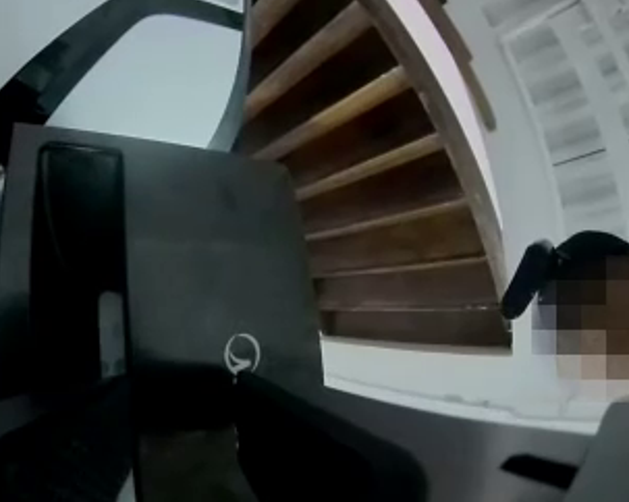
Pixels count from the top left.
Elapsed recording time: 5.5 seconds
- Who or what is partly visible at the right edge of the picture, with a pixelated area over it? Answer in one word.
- Person
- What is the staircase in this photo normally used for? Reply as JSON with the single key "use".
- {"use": "walking up or down between floors"}
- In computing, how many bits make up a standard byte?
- A standard byte is made up of eight bits.
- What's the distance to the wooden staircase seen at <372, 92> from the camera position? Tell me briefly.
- The wooden staircase seen at <372, 92> lies at roughly 128 centimeters from the camera.
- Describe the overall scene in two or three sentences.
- A dark grey panel with a pale round emblem fills much of the left side of this indoor view. Behind it, brown wooden stairs curve past pale walls. At the right edge, part of someone's head is visible, with the face pixelated.
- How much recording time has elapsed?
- The elapsed recording time is 5.5 seconds.
